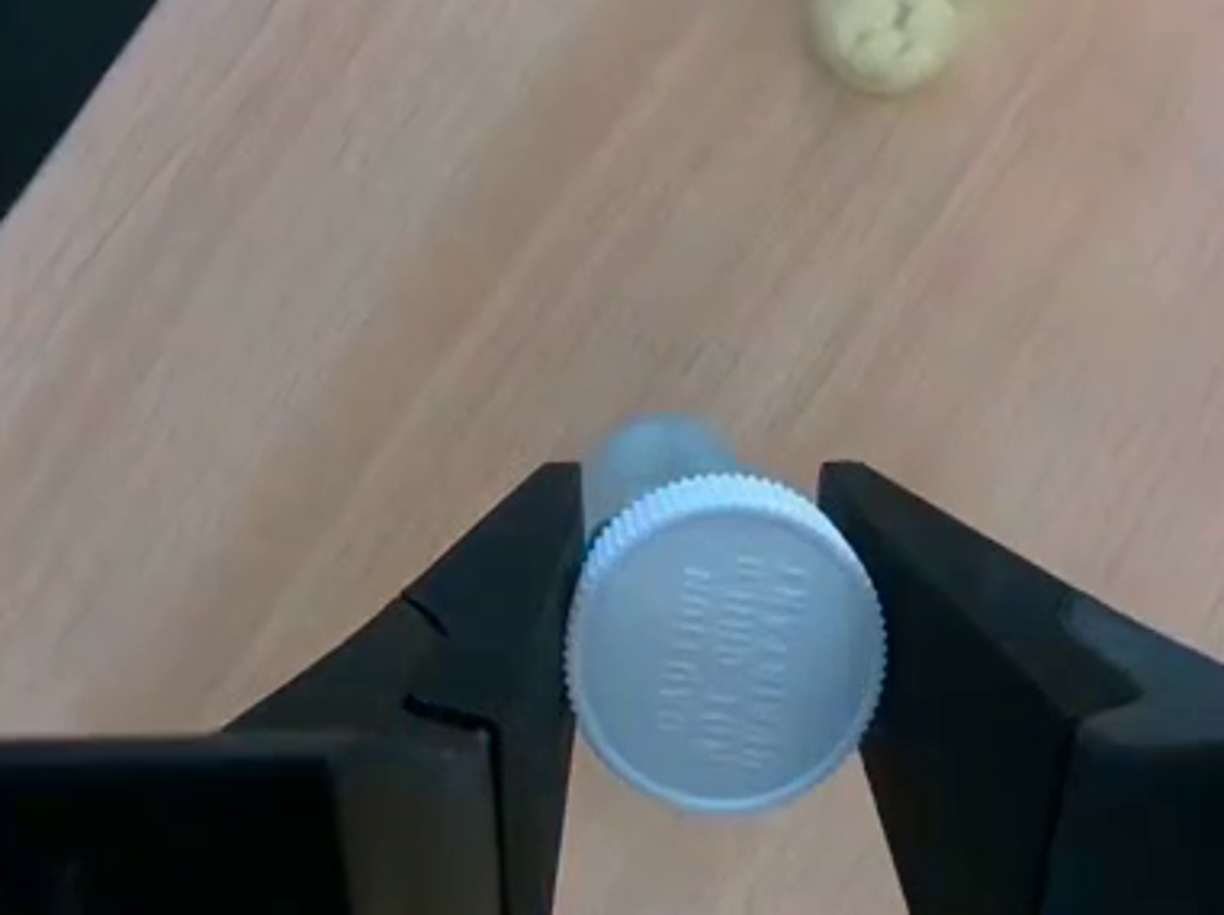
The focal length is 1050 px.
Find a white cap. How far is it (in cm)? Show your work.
Location: (721, 618)
Endpoints: (724, 476), (724, 810)
Size in pixels = 810 - 476 = 334 px
True size ≈ 3.0 cm
Distance = focal length * true size / size in pixels = 1050 * 3.0 / 334 = 9.4 cm
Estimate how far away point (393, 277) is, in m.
0.160
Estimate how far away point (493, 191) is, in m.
0.163
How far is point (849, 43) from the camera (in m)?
0.156
